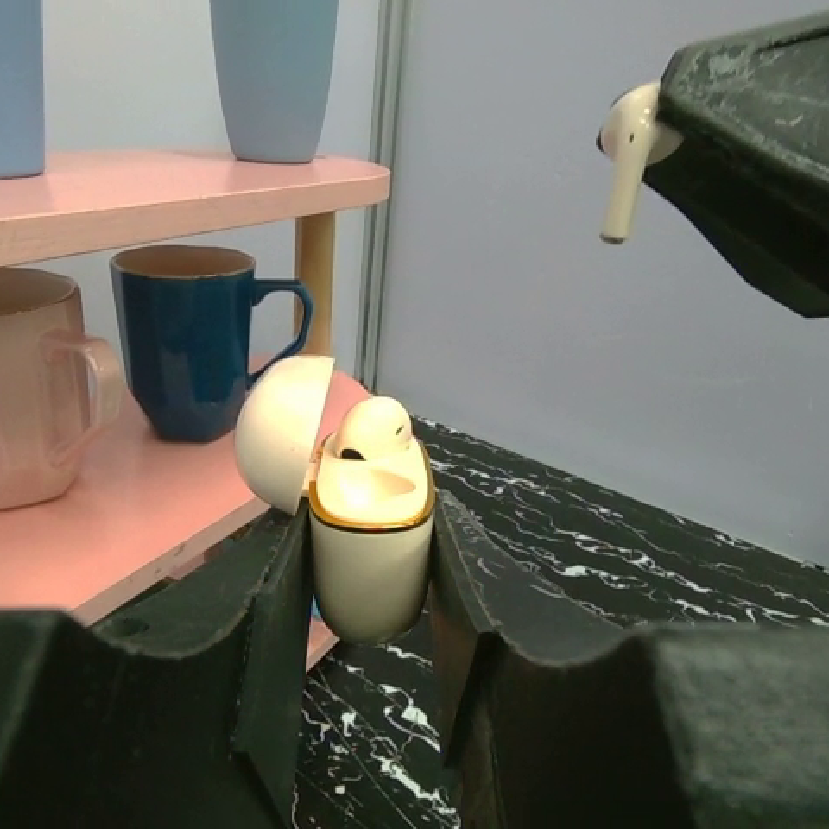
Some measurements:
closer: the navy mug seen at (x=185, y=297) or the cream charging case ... The cream charging case.
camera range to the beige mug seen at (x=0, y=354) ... 30.3 cm.
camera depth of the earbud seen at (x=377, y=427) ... 12.5 cm.
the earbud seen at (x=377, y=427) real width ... 1.3 cm.
